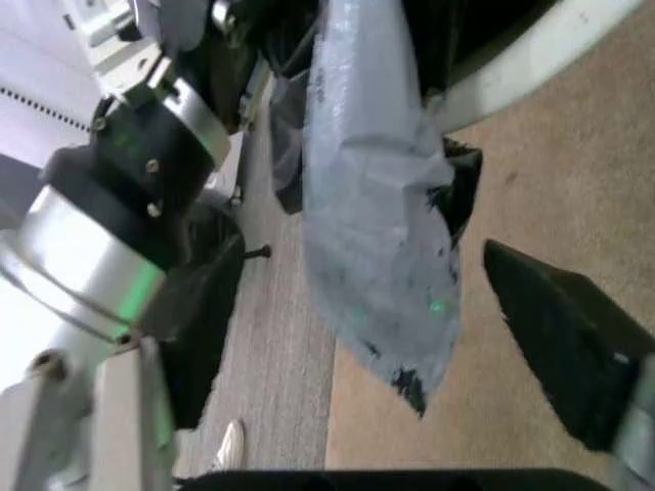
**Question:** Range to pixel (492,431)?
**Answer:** 0.428 meters.

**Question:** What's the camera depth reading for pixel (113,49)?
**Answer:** 0.156 meters.

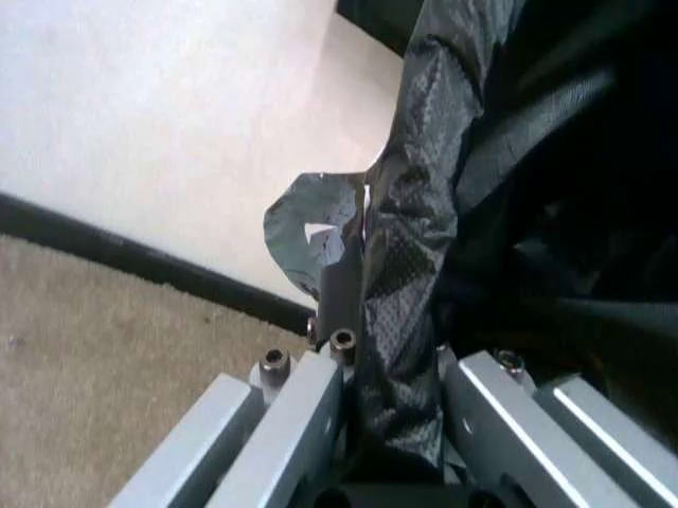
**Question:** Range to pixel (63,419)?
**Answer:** 0.410 meters.

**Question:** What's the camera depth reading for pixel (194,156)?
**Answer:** 0.455 meters.

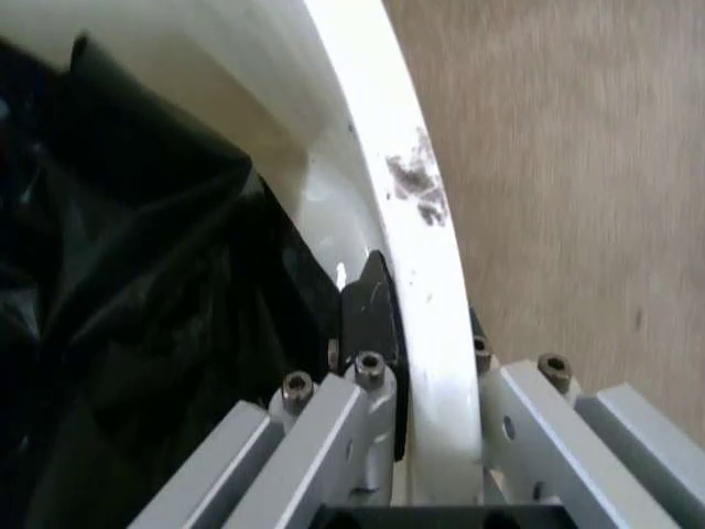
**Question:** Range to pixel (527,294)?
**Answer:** 0.415 meters.

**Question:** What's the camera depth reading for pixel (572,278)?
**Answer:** 0.407 meters.

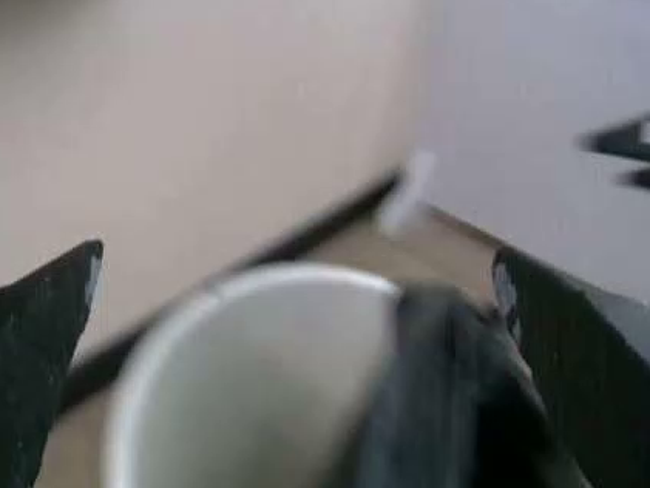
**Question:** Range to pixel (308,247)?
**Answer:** 0.960 meters.

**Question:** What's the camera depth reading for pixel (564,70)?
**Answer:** 0.910 meters.

